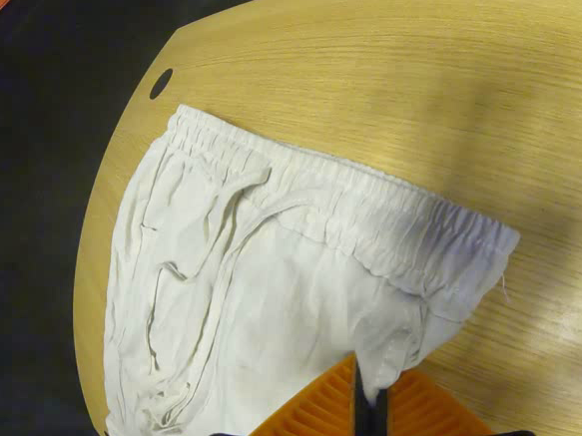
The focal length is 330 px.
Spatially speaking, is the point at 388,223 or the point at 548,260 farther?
the point at 388,223

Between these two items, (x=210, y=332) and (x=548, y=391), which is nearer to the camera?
(x=548, y=391)

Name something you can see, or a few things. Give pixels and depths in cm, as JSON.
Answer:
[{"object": "waist", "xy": [343, 205], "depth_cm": 16.3}, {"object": "drawstring", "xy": [216, 217], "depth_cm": 22.1}, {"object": "trousers", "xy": [243, 274], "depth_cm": 20.0}, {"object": "table", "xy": [483, 84], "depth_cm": 13.3}]

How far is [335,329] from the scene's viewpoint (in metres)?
0.150

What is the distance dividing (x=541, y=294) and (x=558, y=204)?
0.045m

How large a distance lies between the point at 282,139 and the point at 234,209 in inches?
2.46

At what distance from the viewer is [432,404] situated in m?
0.086

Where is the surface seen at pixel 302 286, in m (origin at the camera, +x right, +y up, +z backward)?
(0.006, -0.042, -0.170)

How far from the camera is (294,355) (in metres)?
0.162

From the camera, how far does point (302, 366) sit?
0.157 metres

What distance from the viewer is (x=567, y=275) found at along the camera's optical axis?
3.63 inches

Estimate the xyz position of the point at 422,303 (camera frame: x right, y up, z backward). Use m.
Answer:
(0.056, -0.043, -0.126)

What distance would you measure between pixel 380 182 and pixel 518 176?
0.220 ft

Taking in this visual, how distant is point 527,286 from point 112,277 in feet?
1.262

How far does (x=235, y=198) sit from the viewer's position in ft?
0.702

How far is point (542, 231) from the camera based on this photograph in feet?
0.339

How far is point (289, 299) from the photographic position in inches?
6.82

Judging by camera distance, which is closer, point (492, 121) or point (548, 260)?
point (548, 260)
